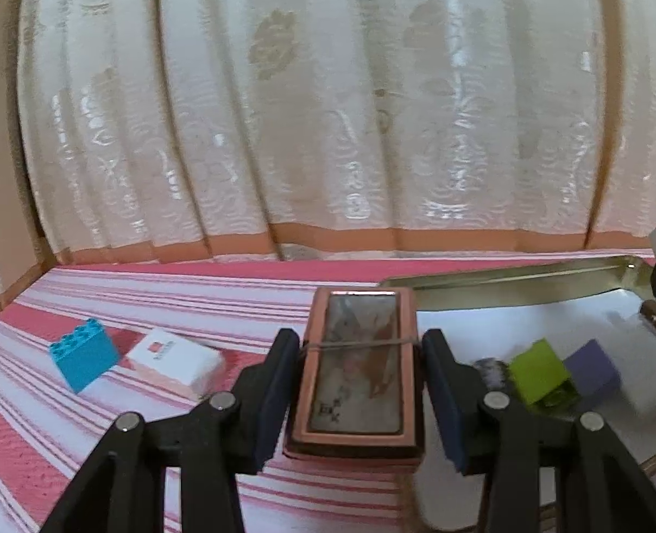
From where this photo was taken, how far away is the point at x=452, y=447, in mm?
about 70mm
How far does the point at x=425, y=500 lie from the point of view of this shot, in mm?
about 111mm
Can you measure the point at x=179, y=46 to the point at x=211, y=422, in mm?
about 378mm
Is the point at x=179, y=46 further away from the camera than the point at x=115, y=150?
no
Camera-to-point at x=265, y=57 range, in mm?
about 327mm
What's the distance to the point at x=126, y=196 from the camera position, in mm?
about 415mm
i need the depth for the point at x=211, y=422
In mm, please.
about 71mm
